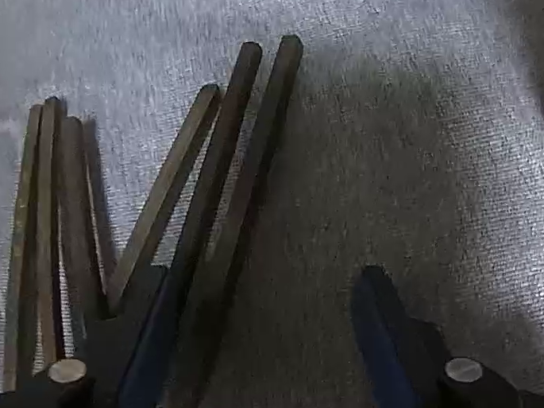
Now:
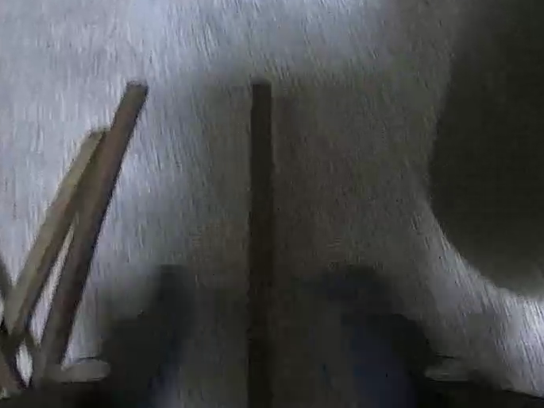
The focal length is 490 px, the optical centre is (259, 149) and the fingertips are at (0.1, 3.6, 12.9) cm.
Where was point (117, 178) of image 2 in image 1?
[239, 131]
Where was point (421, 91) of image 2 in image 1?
[543, 51]
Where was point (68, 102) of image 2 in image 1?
[179, 67]
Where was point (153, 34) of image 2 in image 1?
[267, 1]
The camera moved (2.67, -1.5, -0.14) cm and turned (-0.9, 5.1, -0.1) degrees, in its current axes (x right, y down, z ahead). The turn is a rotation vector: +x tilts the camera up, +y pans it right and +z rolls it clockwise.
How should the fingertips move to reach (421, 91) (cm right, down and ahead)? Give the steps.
In image 1: (543, 51)
Lens distortion: too large to triangulate
Estimated depth ≈ 14.5 cm
Right of the camera ≈ 5.0 cm
Down from the camera ≈ -1.8 cm
From the fingertips = (right, down, depth) - fingertips = (5.0, -1.8, 14.5) - (0.1, 3.6, 12.9) = (4.9, -5.4, 1.6) cm
Is that point where the fingertips would close? no
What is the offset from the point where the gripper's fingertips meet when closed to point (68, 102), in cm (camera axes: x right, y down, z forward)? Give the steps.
In image 1: (179, 67)
Lens distortion: too large to triangulate
Estimated depth ≈ 17.1 cm
Right of the camera ≈ -7.1 cm
Down from the camera ≈ -1.8 cm
From the fingertips = (right, down, depth) - fingertips = (-7.1, -1.8, 17.1) - (0.1, 3.6, 12.9) = (-7.2, -5.4, 4.2) cm
Is that point where the fingertips would close? no
